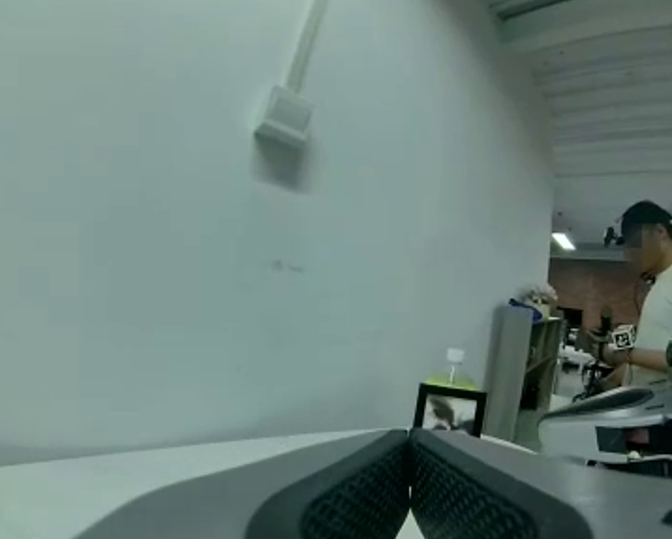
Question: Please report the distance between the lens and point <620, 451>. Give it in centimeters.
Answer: About 10.1 cm

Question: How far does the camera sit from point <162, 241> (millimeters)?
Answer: About 437 mm

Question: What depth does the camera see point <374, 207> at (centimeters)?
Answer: About 68.7 cm

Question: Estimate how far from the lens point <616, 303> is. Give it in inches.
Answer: About 121.9 in

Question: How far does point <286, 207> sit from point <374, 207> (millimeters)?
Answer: About 231 mm

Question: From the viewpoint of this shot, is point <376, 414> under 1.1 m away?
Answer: Yes

